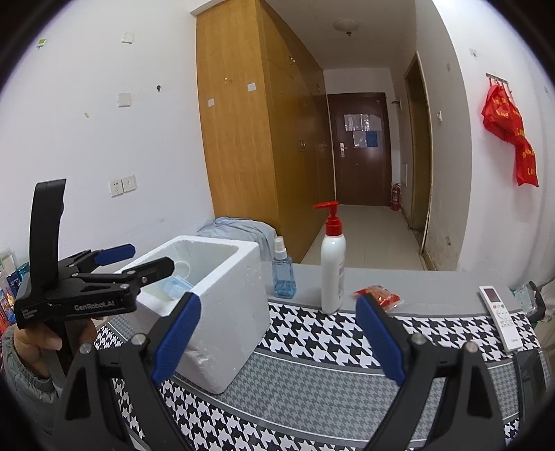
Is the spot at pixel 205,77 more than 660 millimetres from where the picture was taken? yes
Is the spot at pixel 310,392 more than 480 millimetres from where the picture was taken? no
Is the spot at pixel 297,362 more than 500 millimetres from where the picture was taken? no
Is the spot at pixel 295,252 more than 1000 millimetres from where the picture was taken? yes
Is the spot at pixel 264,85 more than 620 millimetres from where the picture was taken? yes
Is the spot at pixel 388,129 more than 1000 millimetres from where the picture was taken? yes
